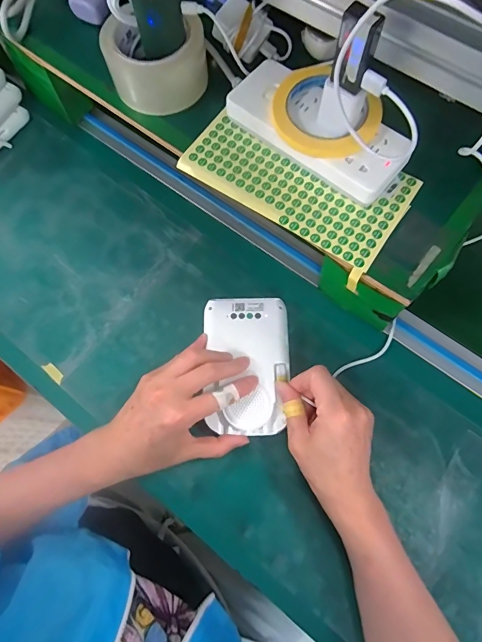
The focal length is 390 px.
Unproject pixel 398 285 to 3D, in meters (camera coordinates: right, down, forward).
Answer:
(0.146, -0.032, 0.357)

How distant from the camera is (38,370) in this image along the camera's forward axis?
443 millimetres

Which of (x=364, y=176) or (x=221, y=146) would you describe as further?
(x=221, y=146)

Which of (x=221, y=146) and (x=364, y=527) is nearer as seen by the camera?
(x=364, y=527)

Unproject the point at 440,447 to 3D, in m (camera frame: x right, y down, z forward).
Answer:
(0.214, 0.135, 0.414)

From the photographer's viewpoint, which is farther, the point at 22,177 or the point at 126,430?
the point at 22,177

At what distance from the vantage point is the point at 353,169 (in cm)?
36.7

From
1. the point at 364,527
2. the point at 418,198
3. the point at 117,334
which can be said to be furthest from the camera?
the point at 117,334

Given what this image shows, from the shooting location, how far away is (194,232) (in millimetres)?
506

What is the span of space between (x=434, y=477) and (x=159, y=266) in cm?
39.6

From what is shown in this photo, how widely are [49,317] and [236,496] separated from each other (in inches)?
11.85

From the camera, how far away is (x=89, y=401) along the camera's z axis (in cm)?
42.9

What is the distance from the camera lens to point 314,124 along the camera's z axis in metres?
0.378

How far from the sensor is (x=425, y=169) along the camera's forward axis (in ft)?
1.285

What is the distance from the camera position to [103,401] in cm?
42.8

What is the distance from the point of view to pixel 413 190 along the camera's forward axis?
388mm

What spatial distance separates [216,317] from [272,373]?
0.291ft

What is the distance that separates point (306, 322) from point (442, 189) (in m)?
0.197

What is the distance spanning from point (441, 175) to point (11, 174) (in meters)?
0.563

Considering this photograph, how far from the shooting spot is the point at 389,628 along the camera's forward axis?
12.28 inches

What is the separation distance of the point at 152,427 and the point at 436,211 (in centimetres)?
34.4

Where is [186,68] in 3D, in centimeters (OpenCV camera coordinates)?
(-5.5, -25.8, 39.4)

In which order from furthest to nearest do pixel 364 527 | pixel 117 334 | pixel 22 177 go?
pixel 22 177
pixel 117 334
pixel 364 527
